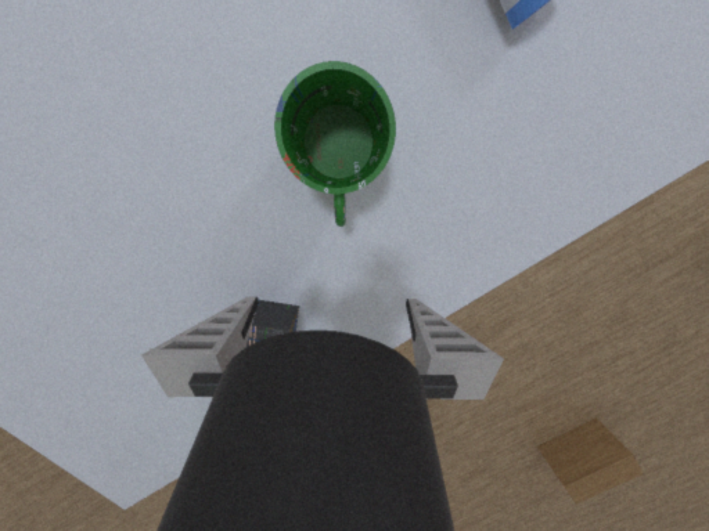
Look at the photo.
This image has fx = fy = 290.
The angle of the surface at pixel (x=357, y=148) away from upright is 90°.
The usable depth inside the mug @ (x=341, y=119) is 10.4 cm.
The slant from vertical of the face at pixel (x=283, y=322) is 1°.
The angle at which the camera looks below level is 71°.
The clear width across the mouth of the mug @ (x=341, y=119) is 8.2 cm.
